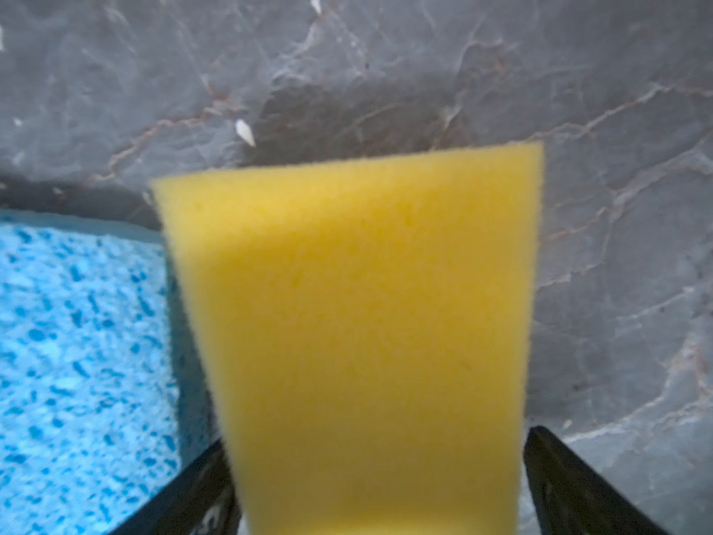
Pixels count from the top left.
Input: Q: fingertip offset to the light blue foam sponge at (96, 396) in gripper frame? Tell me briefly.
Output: 8.1 cm left, 2.2 cm up and 0.5 cm back to get there.
